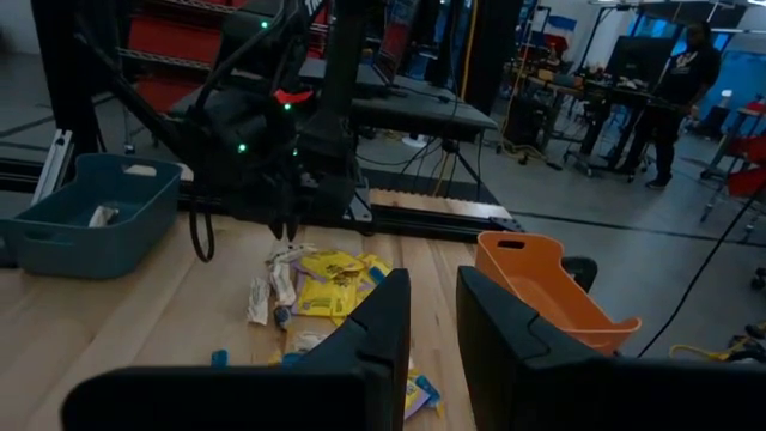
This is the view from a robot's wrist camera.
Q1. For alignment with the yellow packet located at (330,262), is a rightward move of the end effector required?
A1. no

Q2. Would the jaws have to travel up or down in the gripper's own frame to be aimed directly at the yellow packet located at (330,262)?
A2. down

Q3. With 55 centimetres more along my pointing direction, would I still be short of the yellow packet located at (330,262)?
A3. no

